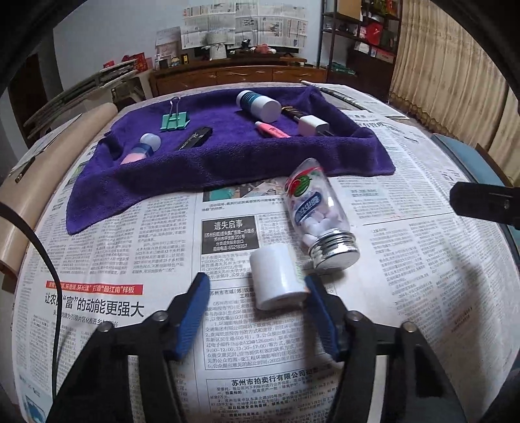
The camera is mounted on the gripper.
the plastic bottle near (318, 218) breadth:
35 mm
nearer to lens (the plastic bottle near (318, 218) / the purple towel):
the plastic bottle
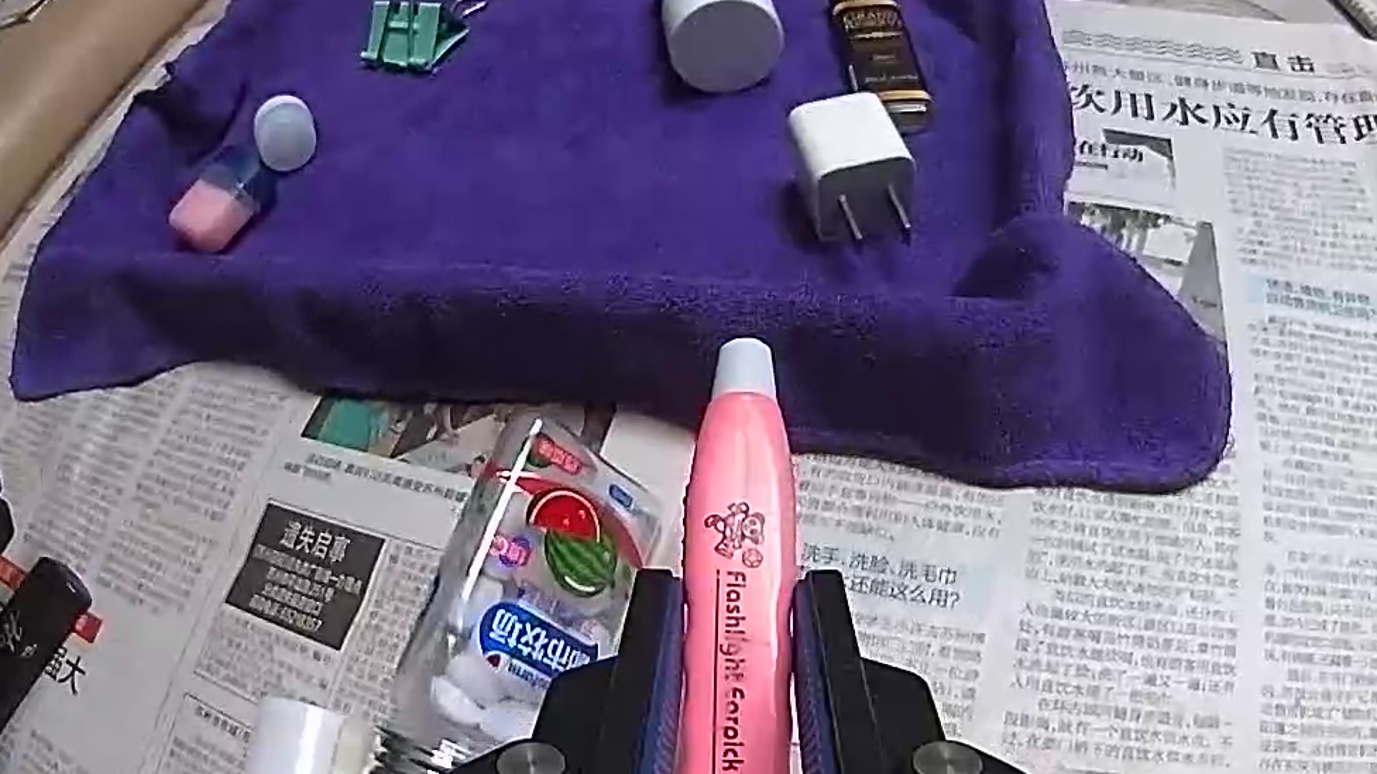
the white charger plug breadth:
28 mm
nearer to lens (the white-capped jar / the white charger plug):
the white charger plug
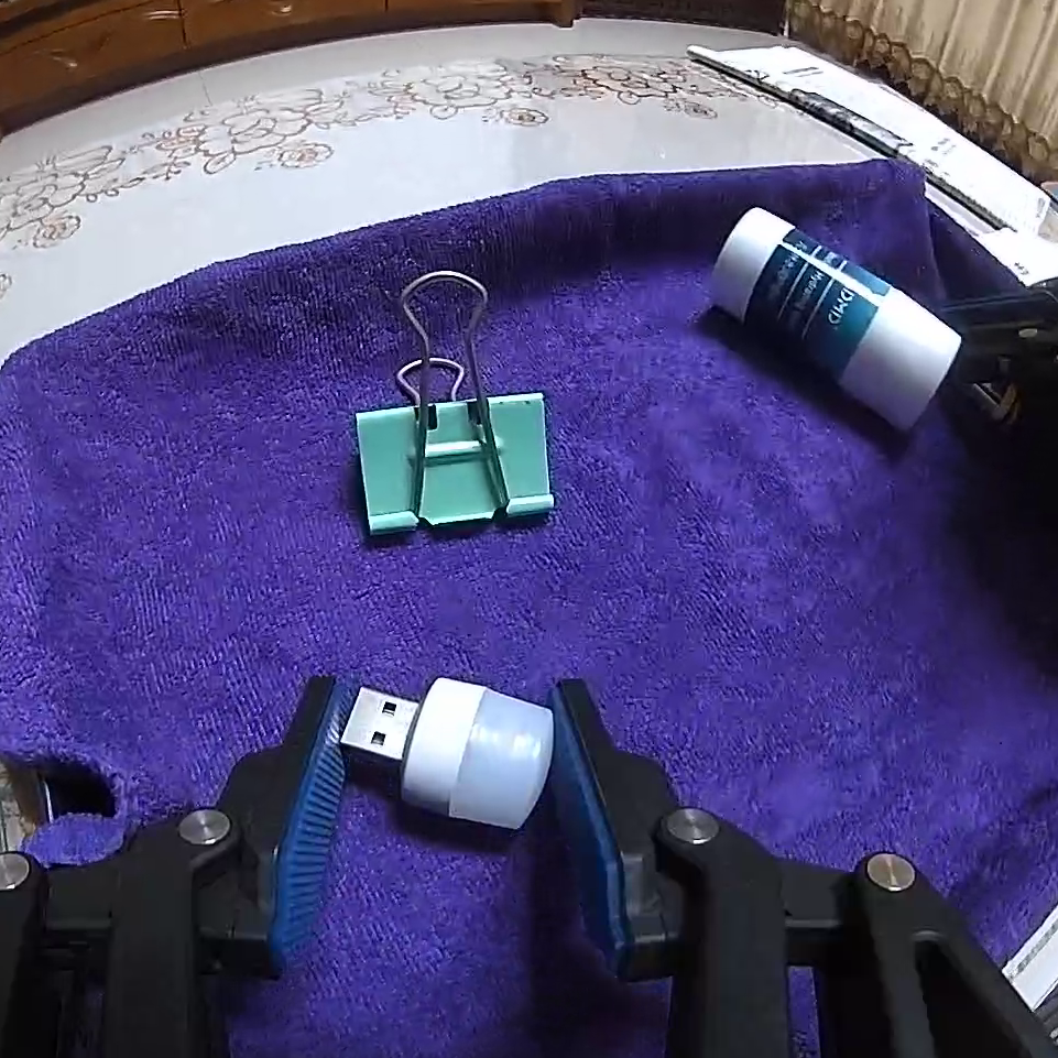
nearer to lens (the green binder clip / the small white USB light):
the small white USB light
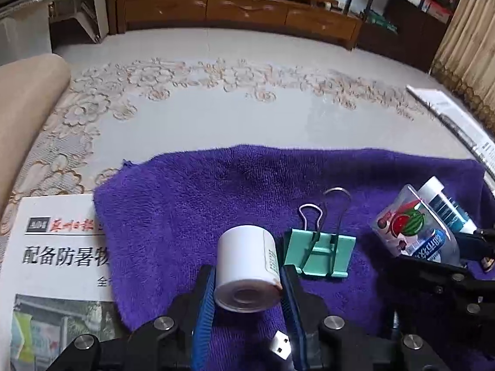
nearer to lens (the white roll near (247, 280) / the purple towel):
the white roll
